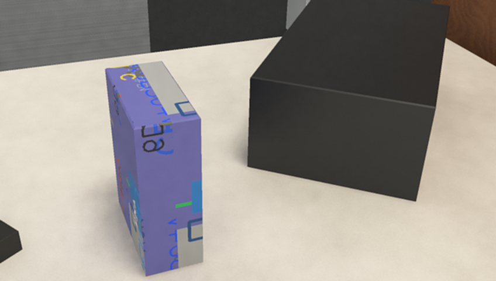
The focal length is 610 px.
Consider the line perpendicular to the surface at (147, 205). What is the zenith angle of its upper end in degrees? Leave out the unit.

90

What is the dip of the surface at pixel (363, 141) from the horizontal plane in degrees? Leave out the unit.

90

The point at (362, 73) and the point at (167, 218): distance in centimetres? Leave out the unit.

15.5

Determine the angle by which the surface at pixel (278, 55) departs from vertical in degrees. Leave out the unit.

90

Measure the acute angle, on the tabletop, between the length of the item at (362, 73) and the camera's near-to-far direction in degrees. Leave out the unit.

17

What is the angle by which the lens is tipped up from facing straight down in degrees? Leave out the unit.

59

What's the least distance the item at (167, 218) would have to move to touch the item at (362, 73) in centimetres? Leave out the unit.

5.6

